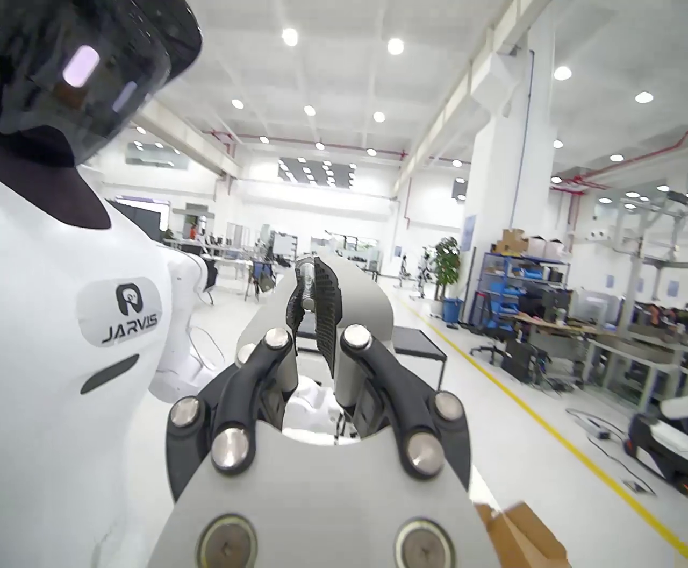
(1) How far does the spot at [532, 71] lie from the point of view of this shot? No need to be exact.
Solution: Approximately 3.4 meters.
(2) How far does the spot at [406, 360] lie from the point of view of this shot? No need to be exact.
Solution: Approximately 1.0 meters.
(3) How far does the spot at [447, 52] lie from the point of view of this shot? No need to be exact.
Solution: Approximately 3.6 meters.
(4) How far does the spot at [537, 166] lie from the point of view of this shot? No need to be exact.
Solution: Approximately 3.9 meters.
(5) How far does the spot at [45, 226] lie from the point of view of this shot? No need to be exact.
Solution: Approximately 0.2 meters.
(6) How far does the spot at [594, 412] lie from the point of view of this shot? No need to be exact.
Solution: Approximately 2.4 meters.
